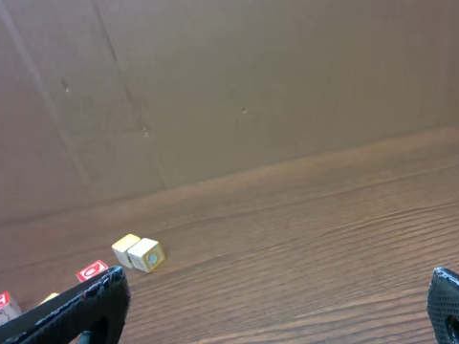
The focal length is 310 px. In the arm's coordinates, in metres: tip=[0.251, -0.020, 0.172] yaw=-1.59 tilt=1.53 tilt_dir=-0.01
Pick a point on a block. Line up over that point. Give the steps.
Block: at (146, 254)
Going straight down, the gripper lands: below the picture
Error right in the picture ≈ -0.204 m
Error up in the picture ≈ 0.235 m
Picture right, in the arm's axes = (cos(yaw), sin(yaw)) = (cos(-1.59), sin(-1.59)) = (-0.019, -1.000)
Picture up, in the arm's axes = (-sin(yaw), cos(yaw)) = (1.000, -0.019)
Move = error right × picture right + error up × picture up = -0.204 × (-0.019, -1.000) + 0.235 × (1.000, -0.019) = (0.239, 0.200) m
Goal = tip + move = (0.251, -0.020) + (0.239, 0.200) = (0.490, 0.180) m
Distance to move = √(0.239² + 0.200²) = 0.312 m
Lined up already (within 0.02 m)? 0.312 ≥ 0.02, so no
